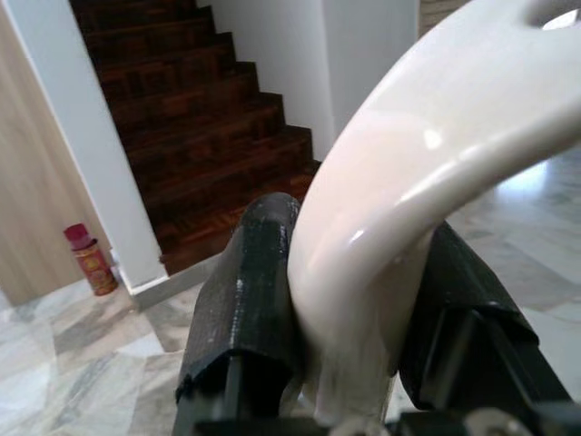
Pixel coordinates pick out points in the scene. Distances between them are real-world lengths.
point 161,342 distance from point 451,168:
1327 mm
distance point 154,381 to point 117,419:
127 mm
how much farther point 161,342 is than point 451,168:
1160 mm
